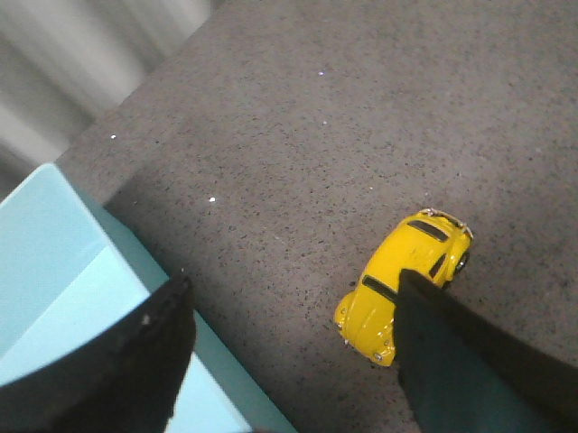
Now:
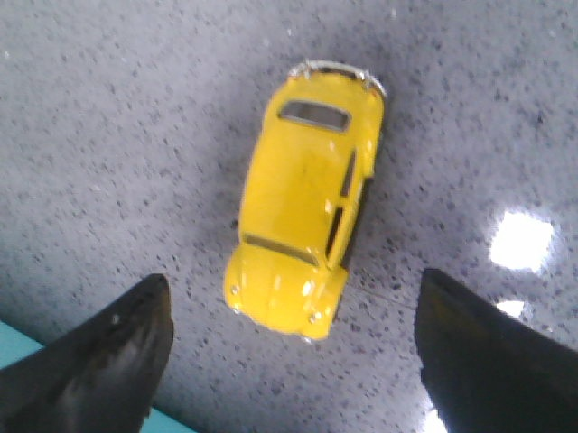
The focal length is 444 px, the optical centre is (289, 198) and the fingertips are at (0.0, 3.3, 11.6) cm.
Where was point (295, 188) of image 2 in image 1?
[405, 259]
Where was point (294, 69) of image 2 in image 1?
[423, 210]
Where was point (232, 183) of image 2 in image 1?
[360, 260]
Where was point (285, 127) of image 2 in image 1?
[410, 229]
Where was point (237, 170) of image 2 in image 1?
[366, 253]
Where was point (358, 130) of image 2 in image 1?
[450, 246]
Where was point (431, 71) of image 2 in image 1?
[504, 238]
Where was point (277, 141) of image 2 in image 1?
[403, 233]
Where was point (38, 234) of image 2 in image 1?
[229, 252]
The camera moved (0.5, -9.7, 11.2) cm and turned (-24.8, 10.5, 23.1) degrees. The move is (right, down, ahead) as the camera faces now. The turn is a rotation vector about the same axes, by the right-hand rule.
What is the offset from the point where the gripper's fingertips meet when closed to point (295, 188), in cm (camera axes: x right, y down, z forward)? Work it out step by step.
In image 1: (405, 259)
Lens distortion: small
Corrected for the turn = (405, 259) rotated by (24.8, -10.5, -23.1) degrees = (301, 32)
Parallax in y = 32 - 188 = -156 px
Pixels from centre = 32 - 198 = -166 px
Depth = (focal length × move down - pixels from centre × move ahead) / parallax = (444 × (-9.7) - (-166) × 11.2) / (-156) = (-4306.8 - (-1859.2)) / (-156) = -2447.6 / (-156) = 15.7 cm
Right of the camera = (x - centre x) × depth / focal length = (295 - 289) × 15.7 / 444 = 0.2 cm
Down from the camera = (y - centre y) × depth / focal length = (188 - 198) × 15.7 / 444 = -0.4 cm
From the fingertips = (right, down, depth) - fingertips = (0.2, -0.4, 15.7) - (0.0, 3.3, 11.6) = (0.2, -3.7, 4.1) cm
If I closed now, would that point be between the fingertips? no
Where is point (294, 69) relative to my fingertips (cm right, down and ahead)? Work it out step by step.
In image 1: (423, 210)
Lens distortion: small
Corrected for the turn = (423, 210) rotated by (24.8, -10.5, -23.1) degrees = (301, -28)
Parallax in y = -28 - 69 = -97 px
Pixels from centre = -28 - 198 = -226 px
Depth = (focal length × move down - pixels from centre × move ahead) / parallax = (444 × (-9.7) - (-226) × 11.2) / (-97) = (-4306.8 - (-2531.2)) / (-97) = -1775.6 / (-97) = 18.3 cm
Right of the camera = (x - centre x) × depth / focal length = (294 - 289) × 18.3 / 444 = 0.2 cm
Down from the camera = (y - centre y) × depth / focal length = (69 - 198) × 18.3 / 444 = -5.3 cm
From the fingertips = (right, down, depth) - fingertips = (0.2, -5.3, 18.3) - (0.0, 3.3, 11.6) = (0.2, -8.6, 6.7) cm
If I closed now, would that point be between the fingertips? no
